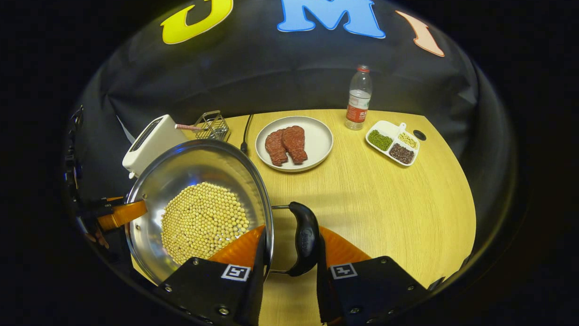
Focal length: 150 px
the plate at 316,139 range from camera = 40.9 centimeters
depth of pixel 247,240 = 10.5 centimeters
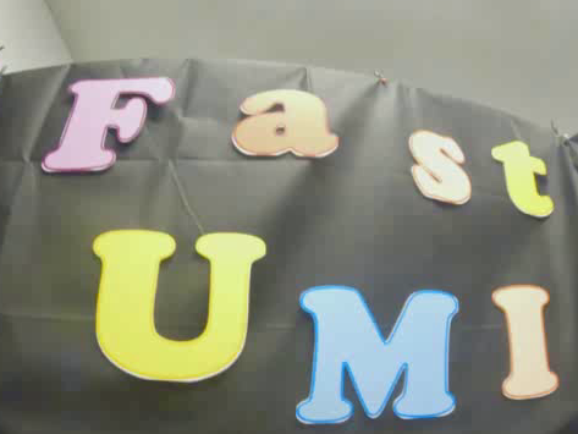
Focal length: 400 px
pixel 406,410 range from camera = 68.1 centimeters
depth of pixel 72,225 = 78.4 centimeters
